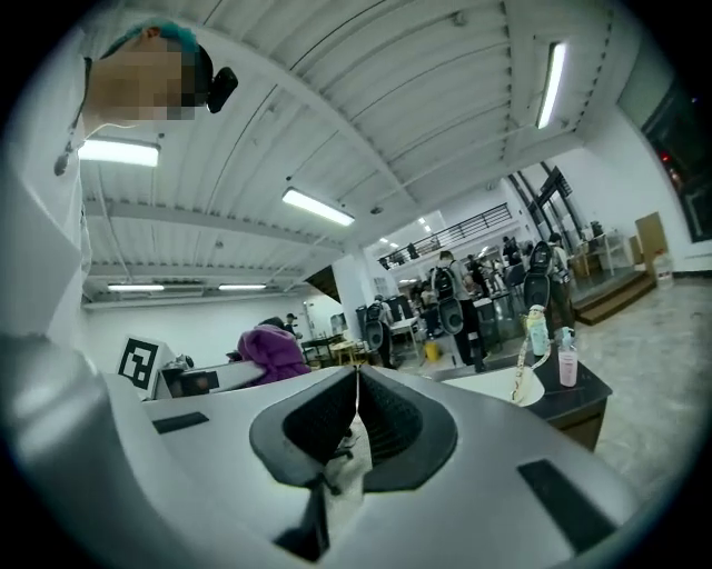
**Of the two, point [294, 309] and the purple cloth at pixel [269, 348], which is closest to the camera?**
The purple cloth at pixel [269, 348].

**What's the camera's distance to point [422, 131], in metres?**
1.455 m.

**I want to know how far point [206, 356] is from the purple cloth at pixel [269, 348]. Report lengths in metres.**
4.783 m.

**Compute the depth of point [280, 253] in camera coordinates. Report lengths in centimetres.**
350.4 cm.

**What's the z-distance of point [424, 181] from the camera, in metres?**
2.401 m.

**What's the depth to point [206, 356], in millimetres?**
3045 mm.

